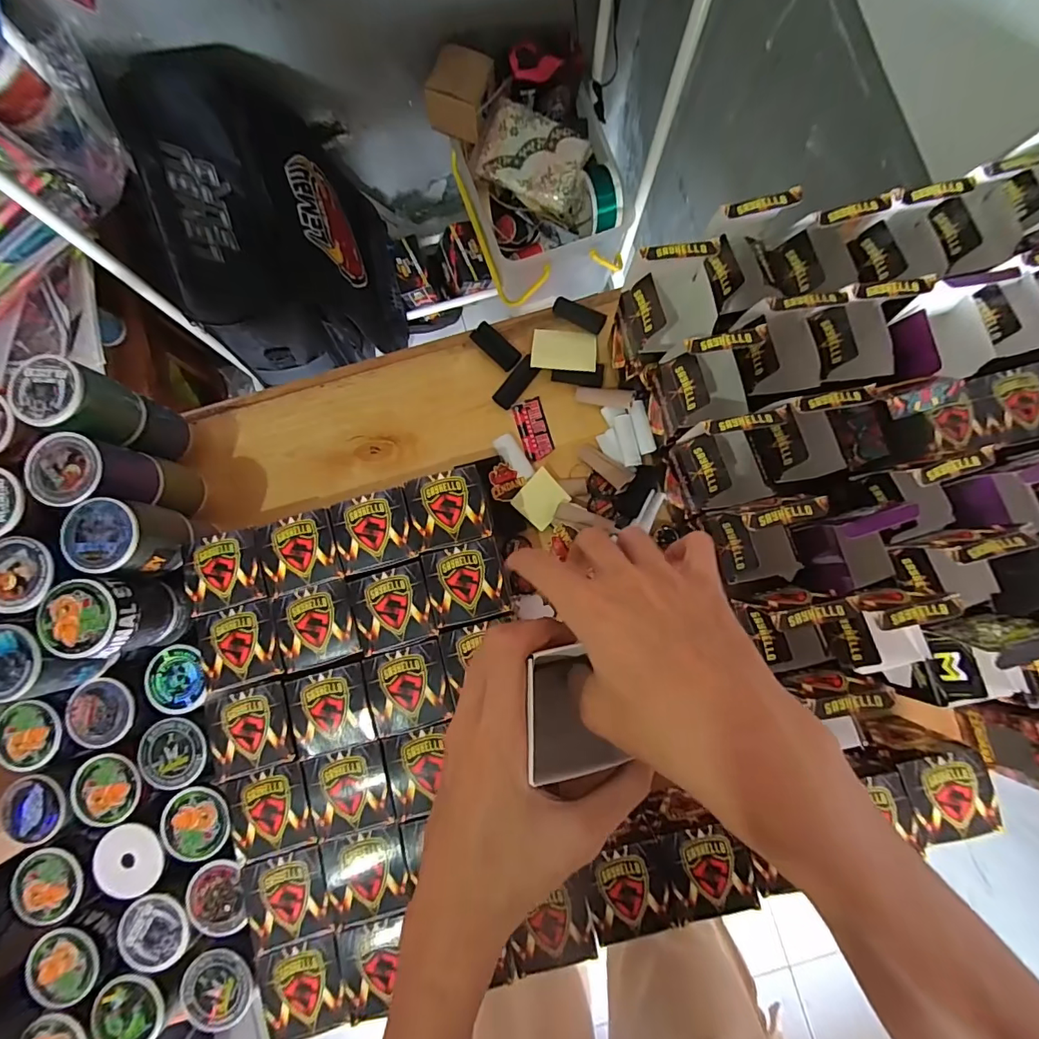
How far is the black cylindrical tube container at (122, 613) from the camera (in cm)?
37.3
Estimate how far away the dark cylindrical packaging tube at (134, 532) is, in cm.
38.0
